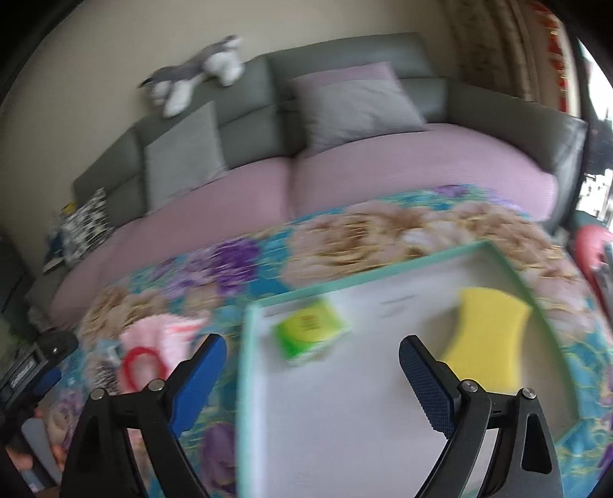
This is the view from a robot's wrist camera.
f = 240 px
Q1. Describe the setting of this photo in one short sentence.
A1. It's an indoor seating area with a cushioned corner sofa behind a table covered in a floral cloth.

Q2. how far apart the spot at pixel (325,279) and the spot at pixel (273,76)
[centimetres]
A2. Straight line: 99.0 cm.

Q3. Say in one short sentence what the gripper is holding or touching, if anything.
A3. The gripper doesn't appear to be holding anything.

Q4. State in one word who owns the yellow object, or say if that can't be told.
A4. Unknown

